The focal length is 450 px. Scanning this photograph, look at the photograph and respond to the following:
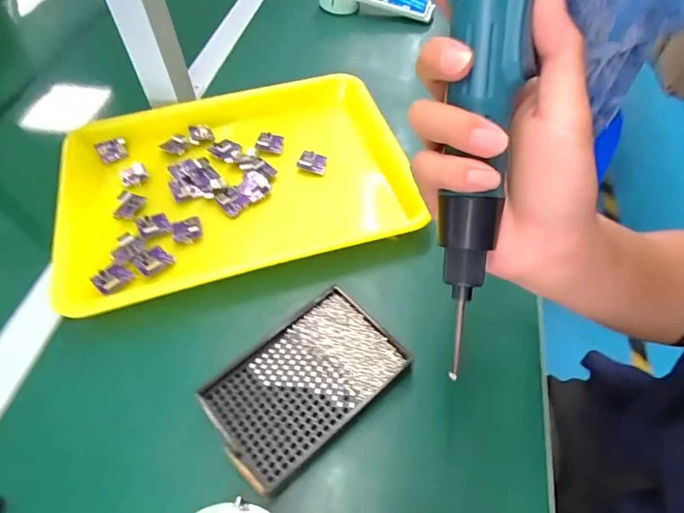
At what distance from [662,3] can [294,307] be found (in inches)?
31.80

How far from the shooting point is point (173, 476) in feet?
1.064

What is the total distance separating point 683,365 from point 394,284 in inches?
8.62

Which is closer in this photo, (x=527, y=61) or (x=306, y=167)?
(x=527, y=61)

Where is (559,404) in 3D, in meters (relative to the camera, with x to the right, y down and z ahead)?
(0.241, 0.164, 0.493)

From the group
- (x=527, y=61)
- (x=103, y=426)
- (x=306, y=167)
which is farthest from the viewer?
(x=306, y=167)

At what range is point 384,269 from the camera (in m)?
0.398

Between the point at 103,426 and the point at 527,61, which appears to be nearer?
the point at 527,61

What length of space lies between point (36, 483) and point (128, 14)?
0.417m

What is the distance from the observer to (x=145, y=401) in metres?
0.342

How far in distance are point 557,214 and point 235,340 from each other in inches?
10.65

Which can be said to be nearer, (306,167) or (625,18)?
(306,167)

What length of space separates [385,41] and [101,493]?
2.051ft

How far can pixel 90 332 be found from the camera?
1.144ft

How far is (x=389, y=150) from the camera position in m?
0.471

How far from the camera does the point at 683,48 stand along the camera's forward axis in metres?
1.572

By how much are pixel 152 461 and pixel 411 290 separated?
0.787ft

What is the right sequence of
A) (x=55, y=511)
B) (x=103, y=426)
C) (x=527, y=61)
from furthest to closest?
(x=103, y=426)
(x=55, y=511)
(x=527, y=61)

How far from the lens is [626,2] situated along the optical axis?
0.737 metres

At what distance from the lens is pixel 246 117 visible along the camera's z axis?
0.516 meters

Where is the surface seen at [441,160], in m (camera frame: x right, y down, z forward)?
(0.048, -0.046, 0.213)

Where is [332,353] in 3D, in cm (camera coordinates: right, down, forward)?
(-0.7, 7.4, 34.0)

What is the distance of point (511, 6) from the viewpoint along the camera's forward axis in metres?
0.207
